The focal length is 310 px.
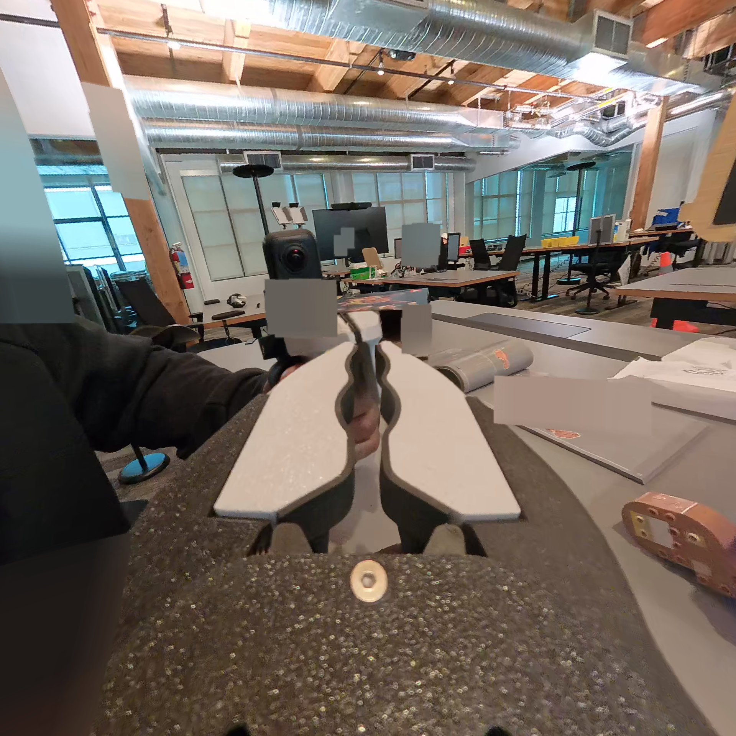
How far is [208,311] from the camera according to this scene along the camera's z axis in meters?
2.163

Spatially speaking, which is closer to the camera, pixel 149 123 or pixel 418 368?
pixel 418 368

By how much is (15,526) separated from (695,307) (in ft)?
6.757

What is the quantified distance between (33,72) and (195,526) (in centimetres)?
471.7

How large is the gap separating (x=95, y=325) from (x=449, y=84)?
21.772 feet

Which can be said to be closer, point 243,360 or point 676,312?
point 243,360

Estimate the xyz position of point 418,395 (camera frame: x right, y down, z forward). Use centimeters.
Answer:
(1.6, 0.9, 9.5)

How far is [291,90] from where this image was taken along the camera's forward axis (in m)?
4.039

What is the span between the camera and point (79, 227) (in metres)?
4.696

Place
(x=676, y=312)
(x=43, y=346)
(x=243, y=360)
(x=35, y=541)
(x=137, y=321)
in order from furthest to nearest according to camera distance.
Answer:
(x=137, y=321)
(x=676, y=312)
(x=243, y=360)
(x=43, y=346)
(x=35, y=541)

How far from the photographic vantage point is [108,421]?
312 mm

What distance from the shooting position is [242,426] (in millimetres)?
83

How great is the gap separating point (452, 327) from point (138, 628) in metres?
0.718

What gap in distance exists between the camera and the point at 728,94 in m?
4.497

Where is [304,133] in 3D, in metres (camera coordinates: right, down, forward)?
(-0.966, -3.541, 4.673)

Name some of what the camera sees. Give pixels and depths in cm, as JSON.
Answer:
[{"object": "grey table", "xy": [600, 489], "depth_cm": 23.2}, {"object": "rolled grey sheet", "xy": [486, 358], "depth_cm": 40.3}]

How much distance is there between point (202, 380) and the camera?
335 mm

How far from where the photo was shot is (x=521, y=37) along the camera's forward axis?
2790 millimetres
